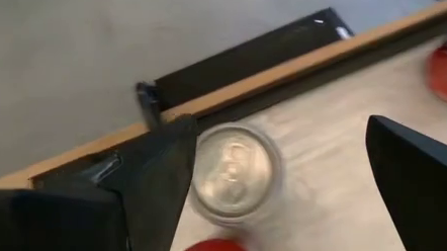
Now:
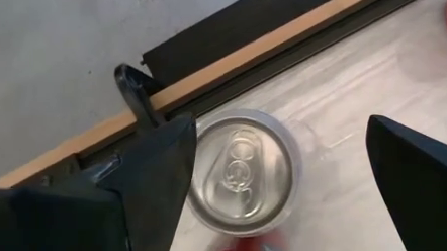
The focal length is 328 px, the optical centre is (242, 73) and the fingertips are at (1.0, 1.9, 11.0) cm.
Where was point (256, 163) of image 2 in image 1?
[247, 165]
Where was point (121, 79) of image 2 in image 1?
[141, 93]
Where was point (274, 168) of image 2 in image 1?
[262, 170]
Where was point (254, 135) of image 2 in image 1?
[247, 142]
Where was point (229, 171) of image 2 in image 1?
[223, 169]
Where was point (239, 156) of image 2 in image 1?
[233, 158]
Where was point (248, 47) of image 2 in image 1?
[250, 78]
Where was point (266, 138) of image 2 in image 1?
[256, 145]
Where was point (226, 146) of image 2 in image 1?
[223, 149]
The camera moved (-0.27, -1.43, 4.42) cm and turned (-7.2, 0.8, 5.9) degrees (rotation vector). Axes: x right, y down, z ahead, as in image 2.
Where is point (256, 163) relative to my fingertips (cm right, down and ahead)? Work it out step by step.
Same point in image 1: (247, 165)
Lens distortion: small
Corrected for the turn = (247, 165) rotated by (7.2, -0.8, -5.9) degrees = (249, 121)
Shift in y = 121 − 163 = -42 px
Pixels from centre = 121 − 73 = 48 px
Depth = (focal length × move down − pixels from centre × move ahead) ÷ shift = (328 × (-1.43) − 48 × 4.42) ÷ (-42) = (-469.04 − 212.16) ÷ (-42) = -681.2 ÷ (-42) = 16.2 cm
Right of the camera = (x − centre x) × depth ÷ focal length = (256 − 242) × 16.2 ÷ 328 = 0.7 cm
Down from the camera = (y − centre y) × depth ÷ focal length = (163 − 73) × 16.2 ÷ 328 = 4.4 cm
Offset = (right, down, depth) − fingertips = (0.7, 4.4, 16.2) − (1.0, 1.9, 11.0) = (-0.3, 2.5, 5.2) cm
Between the fingers? no
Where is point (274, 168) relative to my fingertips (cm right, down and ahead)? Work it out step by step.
Same point in image 1: (262, 170)
Lens distortion: small
Corrected for the turn = (262, 170) rotated by (7.2, -0.8, -5.9) degrees = (264, 124)
Shift in y = 124 − 168 = -44 px
Pixels from centre = 124 − 73 = 51 px
Depth = (focal length × move down − pixels from centre × move ahead) ÷ shift = (328 × (-1.43) − 51 × 4.42) ÷ (-44) = (-469.04 − 225.42) ÷ (-44) = -694.46 ÷ (-44) = 15.8 cm
Right of the camera = (x − centre x) × depth ÷ focal length = (274 − 242) × 15.8 ÷ 328 = 1.5 cm
Down from the camera = (y − centre y) × depth ÷ focal length = (168 − 73) × 15.8 ÷ 328 = 4.6 cm
Offset = (right, down, depth) − fingertips = (1.5, 4.6, 15.8) − (1.0, 1.9, 11.0) = (0.5, 2.7, 4.8) cm
Between the fingers? no
